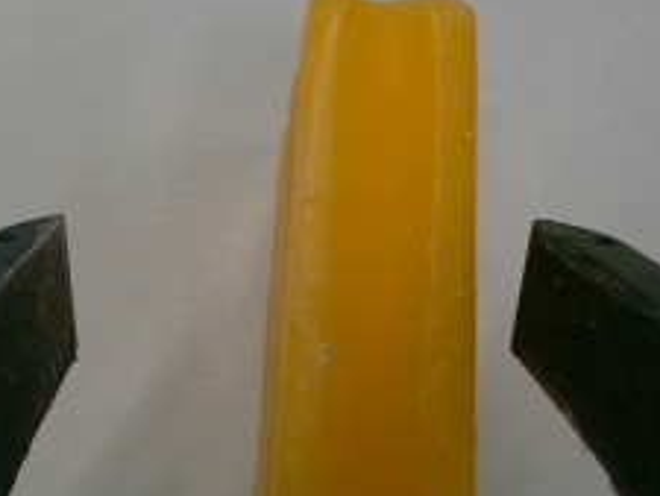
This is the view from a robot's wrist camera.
Operator: what is distance of the block @ (376, 330) to the camera
A rough figure will do.
Robot: 95 mm
Operator: Find the distance between the spot at pixel (130, 447) and the camera. A rough figure will do.
Robot: 148 mm
Operator: how far apart the block @ (376, 330) and the spot at pixel (7, 142)
A rough figure will do.
Robot: 123 mm
Operator: What distance separates the spot at pixel (200, 227) from the spot at pixel (86, 171)? A rough figure will do.
Robot: 34 mm
Operator: How far is the spot at pixel (350, 447) from where the picture was taken? A rough figure will do.
Robot: 90 mm
